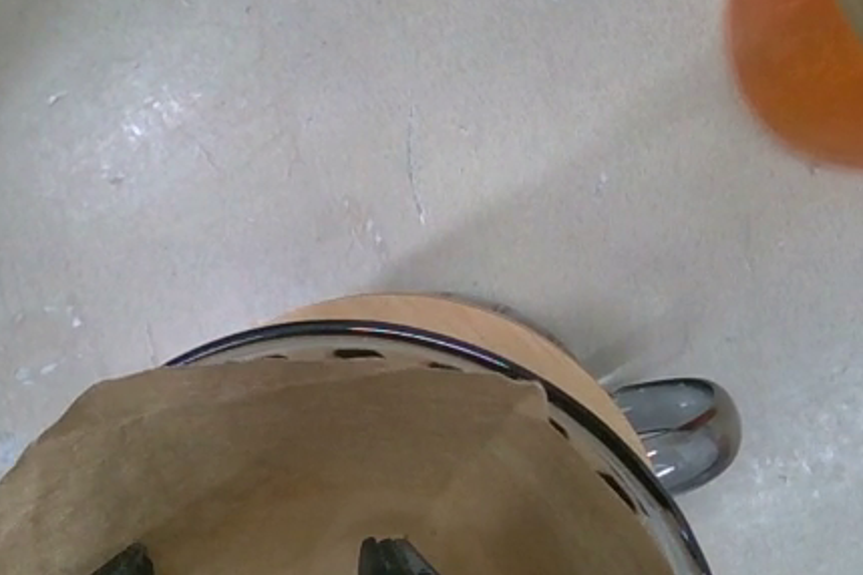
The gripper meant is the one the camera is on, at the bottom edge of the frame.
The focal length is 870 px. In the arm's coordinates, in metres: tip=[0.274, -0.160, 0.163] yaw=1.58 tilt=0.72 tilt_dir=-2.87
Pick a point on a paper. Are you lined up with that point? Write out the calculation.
Paper: pixel (248, 463)
Spot straight below the gripper: (270, 551)
Gap right in the image ≈ 0.001 m
Gap up in the image ≈ 0.019 m
Image right, in the arm's axes = (cos(yaw), sin(yaw)) = (cos(1.58), sin(1.58)) = (-0.009, 1.000)
Image up, in the arm's axes = (-sin(yaw), cos(yaw)) = (-1.000, -0.009)
Move = gap right × image right + gap up × image up = 0.001 × (-0.009, 1.000) + 0.019 × (-1.000, -0.009) = (-0.019, 0.001) m
Goal = tip + move = (0.274, -0.160) + (-0.019, 0.001) = (0.255, -0.159) m
Distance to move = √((-0.019)² + 0.001²) = 0.019 m
Lined up (within 0.02 m)? 0.019 < 0.02, so yes
